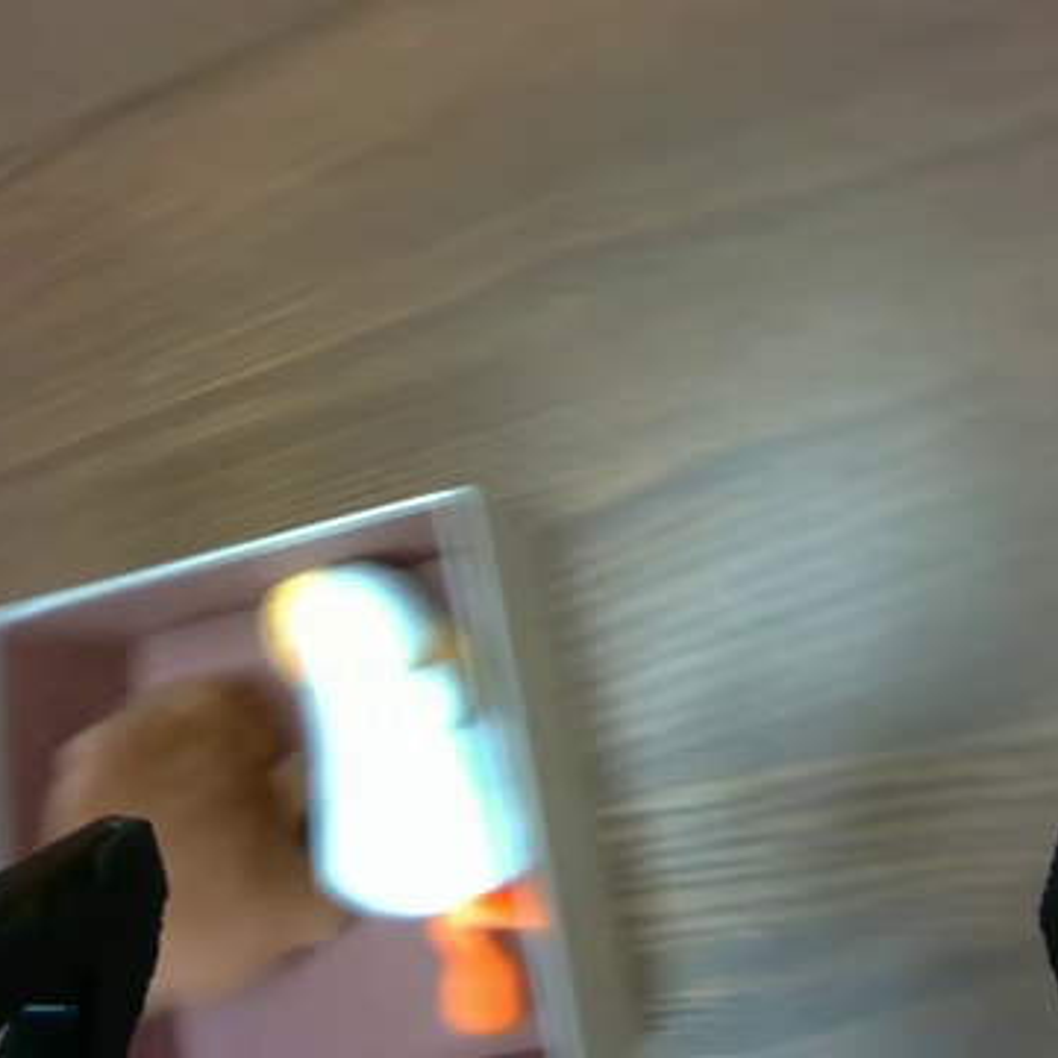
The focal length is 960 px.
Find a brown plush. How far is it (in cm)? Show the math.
Pixel: (180, 762)
Opposite edges: (126, 709), (266, 964)
Apparent span = √((266 - 126)² + (964 - 709)²) = 291 px
Actual span ≈ 9.9 cm
Depth = focal length × actual span / apparent span = 960 × 9.9 / 291 = 32.7 cm
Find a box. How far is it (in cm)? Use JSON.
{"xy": [45, 659], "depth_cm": 36.0}
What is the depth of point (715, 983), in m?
0.337
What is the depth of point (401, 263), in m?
0.414
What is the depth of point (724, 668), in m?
0.354
